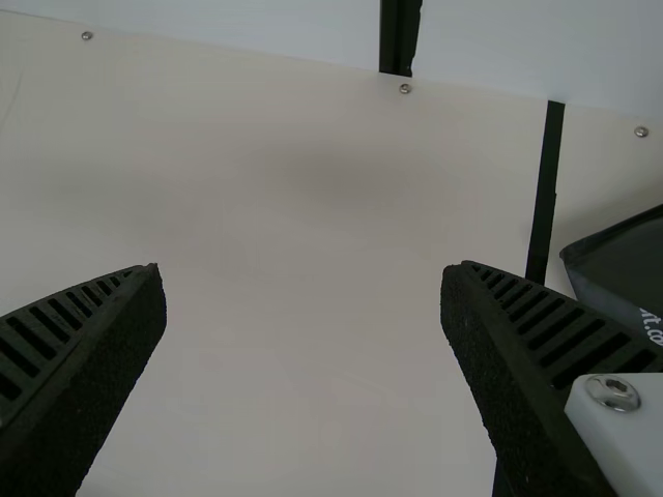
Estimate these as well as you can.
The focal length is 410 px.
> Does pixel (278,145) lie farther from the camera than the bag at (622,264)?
yes
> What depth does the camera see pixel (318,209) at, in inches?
about 17.0 inches
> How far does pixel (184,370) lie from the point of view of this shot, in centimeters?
about 38.7 centimeters
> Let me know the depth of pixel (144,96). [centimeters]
about 50.3 centimeters
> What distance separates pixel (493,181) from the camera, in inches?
about 16.8 inches
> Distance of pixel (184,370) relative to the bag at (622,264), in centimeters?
about 40.1 centimeters
